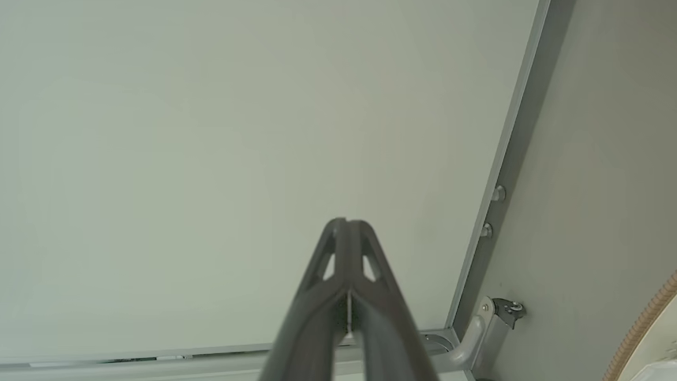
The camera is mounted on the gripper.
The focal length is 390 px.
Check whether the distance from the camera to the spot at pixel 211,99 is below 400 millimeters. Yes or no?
no
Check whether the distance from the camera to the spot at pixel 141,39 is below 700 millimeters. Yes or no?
yes
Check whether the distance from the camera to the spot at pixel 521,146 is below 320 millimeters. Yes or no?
no
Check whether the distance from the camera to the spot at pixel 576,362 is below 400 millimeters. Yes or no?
no
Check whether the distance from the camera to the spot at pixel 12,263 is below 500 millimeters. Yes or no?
no
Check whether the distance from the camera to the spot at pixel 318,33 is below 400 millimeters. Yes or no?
no
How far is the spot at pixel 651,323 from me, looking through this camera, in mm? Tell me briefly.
Depth: 350 millimeters.
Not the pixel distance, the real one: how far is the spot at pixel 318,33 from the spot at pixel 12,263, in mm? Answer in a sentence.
It comes to 723 millimeters.
